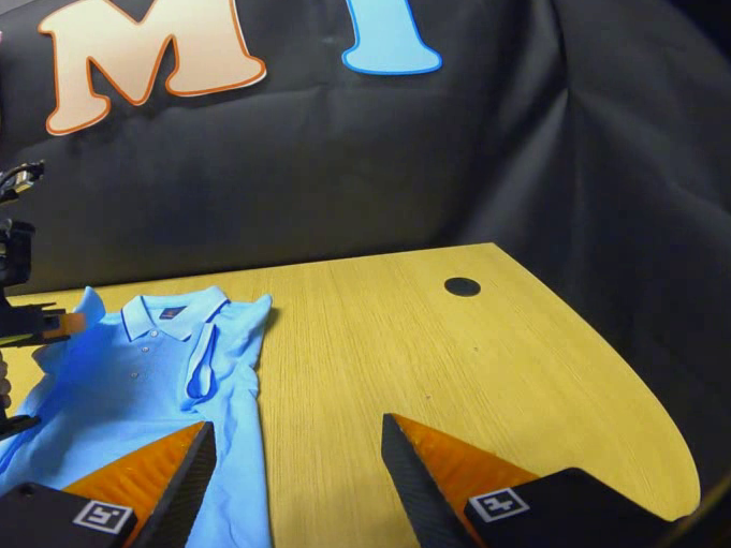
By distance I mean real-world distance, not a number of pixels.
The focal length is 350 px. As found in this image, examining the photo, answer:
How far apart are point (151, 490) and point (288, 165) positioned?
483 millimetres

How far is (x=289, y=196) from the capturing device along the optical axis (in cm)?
50.2

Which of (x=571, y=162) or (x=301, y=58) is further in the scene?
(x=571, y=162)

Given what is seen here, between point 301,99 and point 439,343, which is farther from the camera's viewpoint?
point 301,99

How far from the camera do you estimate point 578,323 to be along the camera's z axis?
0.409m

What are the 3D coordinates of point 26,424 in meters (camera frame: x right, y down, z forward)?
(-0.332, 0.181, 0.183)

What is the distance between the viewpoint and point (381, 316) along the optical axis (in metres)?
0.438

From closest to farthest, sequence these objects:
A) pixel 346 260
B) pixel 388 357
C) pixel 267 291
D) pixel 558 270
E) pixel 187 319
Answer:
pixel 388 357
pixel 187 319
pixel 267 291
pixel 346 260
pixel 558 270

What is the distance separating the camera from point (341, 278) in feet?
1.724

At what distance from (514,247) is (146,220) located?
702mm

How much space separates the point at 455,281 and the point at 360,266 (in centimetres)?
15.7

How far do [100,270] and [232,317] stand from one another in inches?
11.80

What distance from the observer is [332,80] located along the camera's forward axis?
0.426 meters

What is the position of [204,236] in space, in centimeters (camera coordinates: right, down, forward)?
(-25.0, -6.9, 49.4)

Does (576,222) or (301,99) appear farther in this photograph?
(576,222)

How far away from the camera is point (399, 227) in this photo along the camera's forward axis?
0.592 metres

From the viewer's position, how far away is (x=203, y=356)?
32.8cm

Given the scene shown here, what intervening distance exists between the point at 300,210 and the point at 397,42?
0.356m

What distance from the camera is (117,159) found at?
14.95 inches

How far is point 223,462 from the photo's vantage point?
22.8cm

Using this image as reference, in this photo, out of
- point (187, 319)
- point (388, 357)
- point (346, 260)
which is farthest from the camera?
point (346, 260)

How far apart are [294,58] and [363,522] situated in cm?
60.1

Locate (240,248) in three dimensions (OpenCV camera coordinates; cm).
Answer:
(-19.9, -4.8, 52.5)
